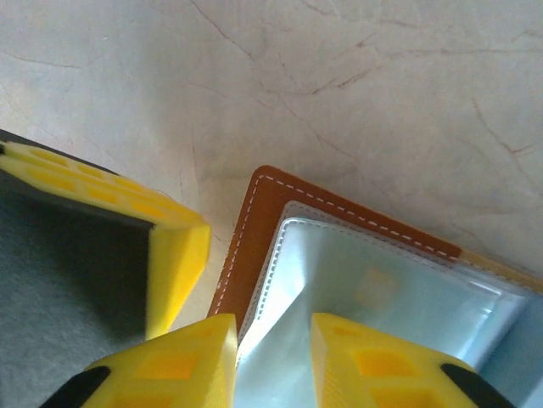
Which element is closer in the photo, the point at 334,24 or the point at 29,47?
the point at 334,24

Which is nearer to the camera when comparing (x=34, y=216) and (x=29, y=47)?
(x=34, y=216)

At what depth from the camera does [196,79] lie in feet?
0.429

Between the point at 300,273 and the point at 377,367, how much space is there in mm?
30

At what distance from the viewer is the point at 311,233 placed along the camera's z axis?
90 millimetres

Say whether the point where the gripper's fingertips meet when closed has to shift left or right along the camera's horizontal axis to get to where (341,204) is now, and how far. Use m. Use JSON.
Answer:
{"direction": "right", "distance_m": 0.018}

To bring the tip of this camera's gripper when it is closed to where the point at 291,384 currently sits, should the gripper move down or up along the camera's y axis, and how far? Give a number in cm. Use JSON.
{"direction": "down", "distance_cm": 1.9}

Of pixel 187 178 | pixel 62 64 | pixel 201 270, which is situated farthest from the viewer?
pixel 62 64

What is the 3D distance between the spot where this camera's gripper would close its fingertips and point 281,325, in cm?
0.5

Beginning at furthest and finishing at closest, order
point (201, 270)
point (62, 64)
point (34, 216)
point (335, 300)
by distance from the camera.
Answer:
point (62, 64) → point (201, 270) → point (335, 300) → point (34, 216)

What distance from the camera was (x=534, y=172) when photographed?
0.079 metres

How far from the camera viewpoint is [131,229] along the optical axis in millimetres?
76

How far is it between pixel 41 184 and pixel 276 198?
0.056 m

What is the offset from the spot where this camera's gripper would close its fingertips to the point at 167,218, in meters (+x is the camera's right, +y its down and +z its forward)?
(-0.029, -0.031, 0.000)

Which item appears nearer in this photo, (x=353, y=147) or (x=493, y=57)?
(x=493, y=57)

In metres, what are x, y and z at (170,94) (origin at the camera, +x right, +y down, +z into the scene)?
(-0.041, -0.046, 0.139)

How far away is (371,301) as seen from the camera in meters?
0.086

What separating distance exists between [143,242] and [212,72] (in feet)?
0.250

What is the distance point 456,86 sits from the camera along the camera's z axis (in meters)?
0.085

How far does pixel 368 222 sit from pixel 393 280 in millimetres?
16

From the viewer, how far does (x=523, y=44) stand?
0.077 meters

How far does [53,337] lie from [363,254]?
7.5cm

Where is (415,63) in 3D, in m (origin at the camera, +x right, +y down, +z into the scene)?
(0.040, -0.038, 0.089)

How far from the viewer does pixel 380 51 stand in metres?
0.094

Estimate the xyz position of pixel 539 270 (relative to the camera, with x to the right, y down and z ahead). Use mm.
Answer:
(67, 16, 81)

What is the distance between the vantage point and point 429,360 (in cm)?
6.4
